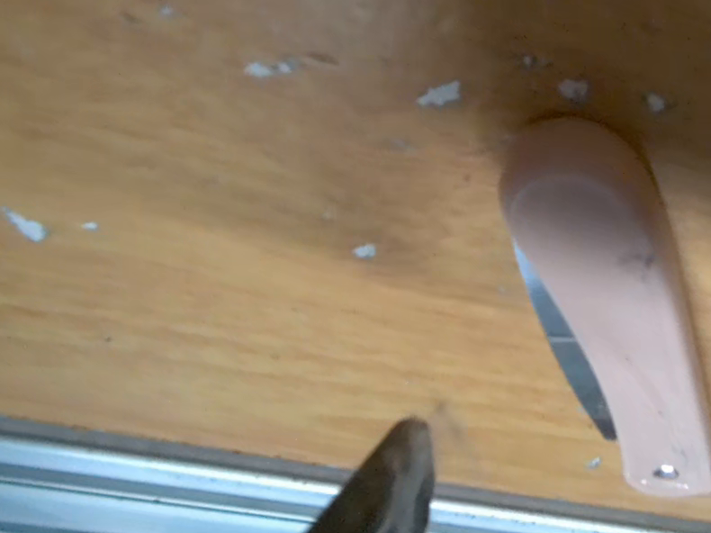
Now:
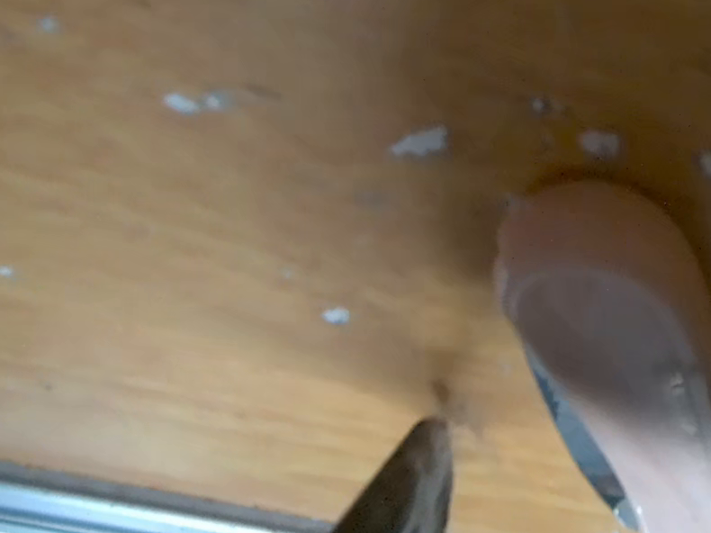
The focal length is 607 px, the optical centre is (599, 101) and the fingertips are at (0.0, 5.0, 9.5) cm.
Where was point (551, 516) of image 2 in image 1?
[540, 444]
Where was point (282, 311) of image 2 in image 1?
[321, 250]
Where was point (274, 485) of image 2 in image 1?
[296, 431]
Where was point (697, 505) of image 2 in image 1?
[662, 401]
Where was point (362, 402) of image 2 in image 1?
[381, 335]
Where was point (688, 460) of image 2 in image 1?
[652, 352]
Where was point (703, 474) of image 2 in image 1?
[665, 365]
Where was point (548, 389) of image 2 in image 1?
[538, 296]
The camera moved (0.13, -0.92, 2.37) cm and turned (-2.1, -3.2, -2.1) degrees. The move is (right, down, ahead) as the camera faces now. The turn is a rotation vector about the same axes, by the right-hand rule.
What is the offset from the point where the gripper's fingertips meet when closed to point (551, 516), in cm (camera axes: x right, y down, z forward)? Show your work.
Same point in image 1: (540, 444)
Lens distortion: small
With the camera's turn undone = (540, 444) rotated by (2.1, 3.2, 2.1) degrees = (563, 412)
Parallax in y = 412 − 516 = -104 px
Pixels from centre = 412 − 101 = 311 px
Depth = (focal length × move down − pixels from centre × move ahead) / parallax = (607 × (-0.92) − 311 × 2.37) / (-104) = (-558.44 − 737.07) / (-104) = -1295.51 / (-104) = 12.5 cm
Right of the camera ≈ -1.0 cm
Down from the camera ≈ 8.0 cm
From the fingertips = (right, down, depth) − fingertips = (-1.0, 8.0, 12.5) − (0.0, 5.0, 9.5) = (-1.0, 3.0, 3.0) cm
Between the fingers? no
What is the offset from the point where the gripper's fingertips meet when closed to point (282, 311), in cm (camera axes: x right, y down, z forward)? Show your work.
Same point in image 1: (321, 250)
Lens distortion: small
With the camera's turn undone = (321, 250) rotated by (2.1, 3.2, 2.1) degrees = (358, 214)
Parallax in y = 214 − 311 = -97 px
Pixels from centre = 214 − 101 = 113 px
Depth = (focal length × move down − pixels from centre × move ahead) / parallax = (607 × (-0.92) − 113 × 2.37) / (-97) = (-558.44 − 267.81) / (-97) = -826.25 / (-97) = 8.5 cm
Right of the camera ≈ -4.5 cm
Down from the camera ≈ 2.8 cm
From the fingertips = (right, down, depth) − fingertips = (-4.5, 2.8, 8.5) − (0.0, 5.0, 9.5) = (-4.5, -2.2, -1.0) cm
Between the fingers? no
